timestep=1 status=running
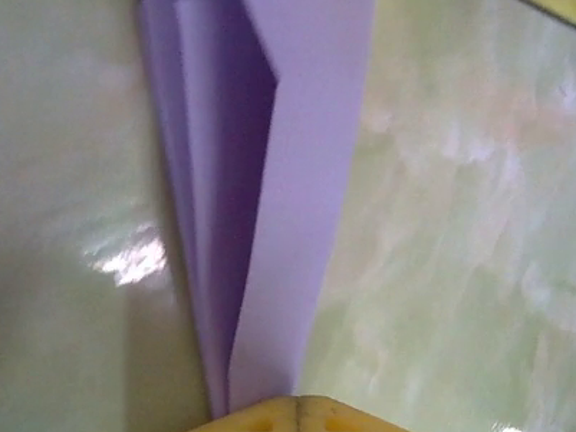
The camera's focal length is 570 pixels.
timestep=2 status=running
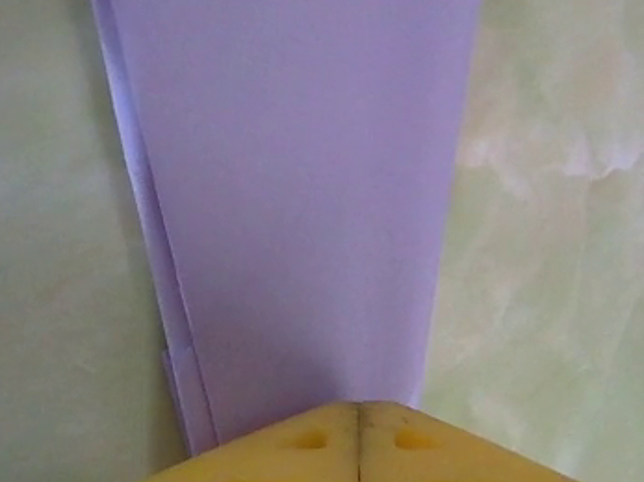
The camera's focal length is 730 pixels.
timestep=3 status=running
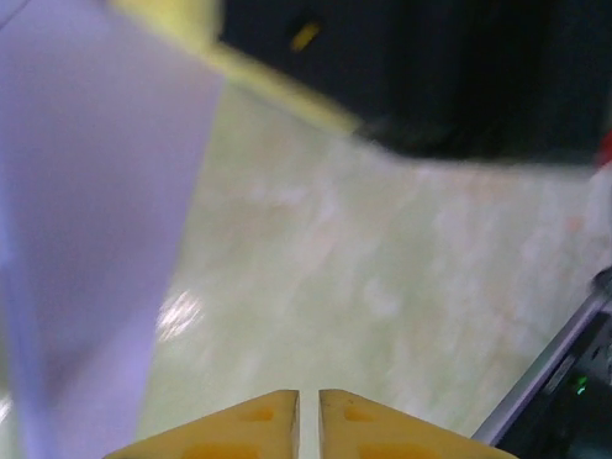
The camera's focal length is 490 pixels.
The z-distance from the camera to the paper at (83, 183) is 11.0 centimeters.
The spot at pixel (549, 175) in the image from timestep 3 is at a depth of 29.3 centimeters.
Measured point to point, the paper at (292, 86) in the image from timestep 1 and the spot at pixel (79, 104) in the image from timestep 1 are 3.2 centimeters apart.
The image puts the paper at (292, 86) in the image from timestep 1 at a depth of 8.2 centimeters.
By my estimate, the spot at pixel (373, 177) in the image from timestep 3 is 18.0 centimeters from the camera.
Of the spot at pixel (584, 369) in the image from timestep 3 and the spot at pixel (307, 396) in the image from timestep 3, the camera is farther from the spot at pixel (584, 369) in the image from timestep 3.
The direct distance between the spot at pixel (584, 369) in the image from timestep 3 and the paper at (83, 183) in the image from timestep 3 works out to 37.4 centimeters.
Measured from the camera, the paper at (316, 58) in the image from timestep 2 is 8.0 centimeters away.
